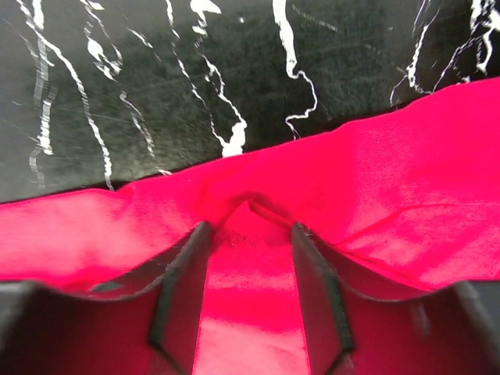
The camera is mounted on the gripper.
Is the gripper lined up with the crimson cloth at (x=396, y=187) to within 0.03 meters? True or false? False
